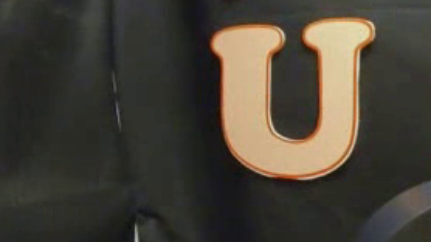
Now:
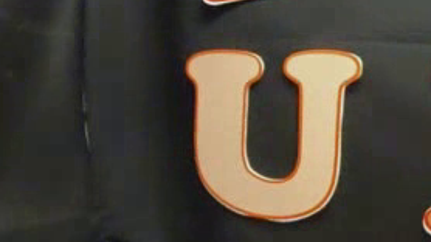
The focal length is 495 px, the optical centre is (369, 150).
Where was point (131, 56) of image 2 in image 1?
[157, 37]
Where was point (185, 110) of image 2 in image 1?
[211, 82]
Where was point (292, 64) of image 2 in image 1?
[310, 33]
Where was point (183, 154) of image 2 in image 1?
[210, 124]
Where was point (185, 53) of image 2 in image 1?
[209, 30]
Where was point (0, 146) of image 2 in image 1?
[38, 119]
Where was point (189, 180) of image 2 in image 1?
[216, 149]
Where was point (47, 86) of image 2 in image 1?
[80, 66]
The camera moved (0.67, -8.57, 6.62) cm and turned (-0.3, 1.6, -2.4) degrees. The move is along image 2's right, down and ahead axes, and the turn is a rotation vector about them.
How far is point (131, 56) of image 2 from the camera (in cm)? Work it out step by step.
In image 1: (157, 37)
Lens distortion: too large to triangulate
Estimated depth ≈ 89.9 cm
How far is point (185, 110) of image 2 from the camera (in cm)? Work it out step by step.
In image 1: (211, 82)
Lens distortion: too large to triangulate
Estimated depth ≈ 87.4 cm
